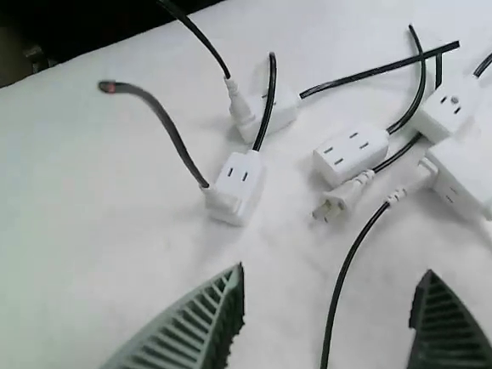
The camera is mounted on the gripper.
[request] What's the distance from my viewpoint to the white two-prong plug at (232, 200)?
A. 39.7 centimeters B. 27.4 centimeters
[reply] B. 27.4 centimeters
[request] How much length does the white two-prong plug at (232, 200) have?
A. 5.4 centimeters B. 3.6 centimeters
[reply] A. 5.4 centimeters
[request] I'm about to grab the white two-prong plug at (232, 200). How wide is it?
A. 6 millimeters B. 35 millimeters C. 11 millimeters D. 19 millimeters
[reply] B. 35 millimeters
